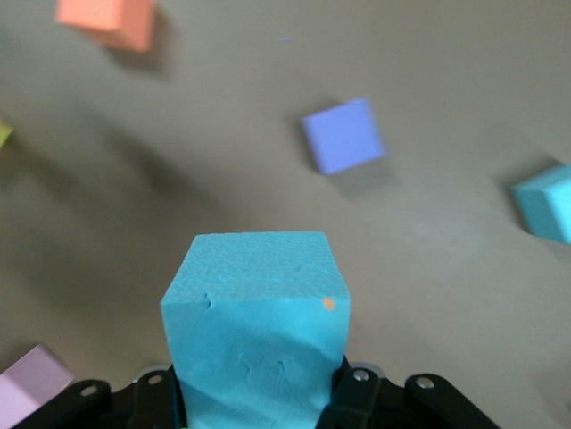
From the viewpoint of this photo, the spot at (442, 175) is 39.2 cm away.
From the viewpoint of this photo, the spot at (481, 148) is 38.6 cm away.
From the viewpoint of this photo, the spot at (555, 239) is 35.2 cm away.
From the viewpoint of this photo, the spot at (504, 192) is 38.9 cm away.
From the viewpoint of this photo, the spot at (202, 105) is 40.4 cm away.
